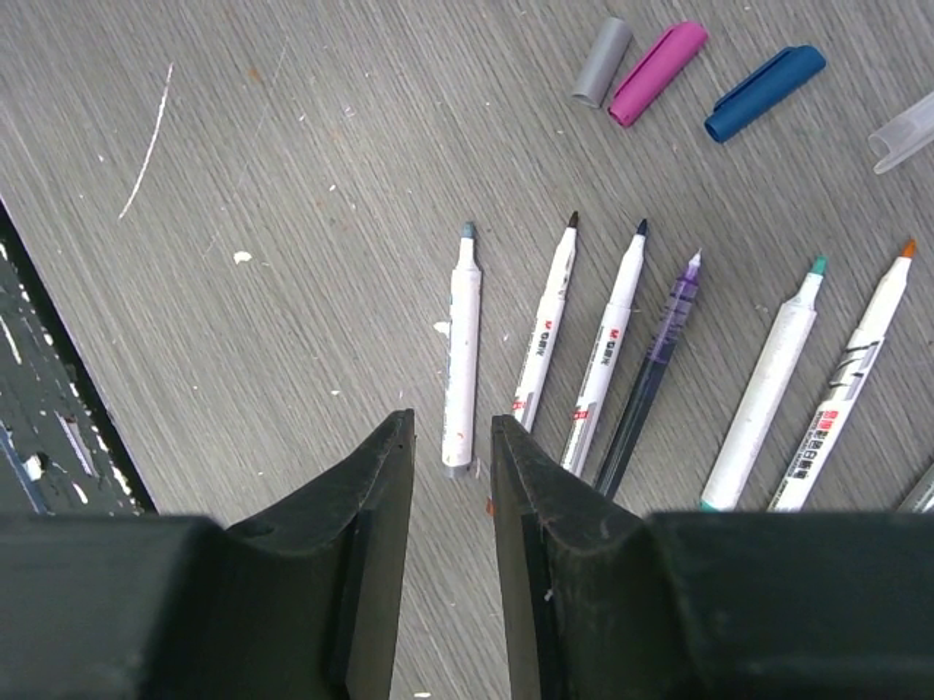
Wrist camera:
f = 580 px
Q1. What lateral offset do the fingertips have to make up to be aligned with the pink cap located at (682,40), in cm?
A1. Right: 8.5 centimeters.

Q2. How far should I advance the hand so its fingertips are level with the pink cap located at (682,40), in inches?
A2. 5.6 inches.

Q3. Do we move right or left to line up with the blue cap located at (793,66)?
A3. Right.

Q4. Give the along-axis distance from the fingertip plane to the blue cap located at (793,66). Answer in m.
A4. 0.128 meters.

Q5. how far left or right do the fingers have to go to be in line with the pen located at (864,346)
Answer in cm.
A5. Right: 15.4 centimeters.

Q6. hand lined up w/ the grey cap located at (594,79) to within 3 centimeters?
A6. No.

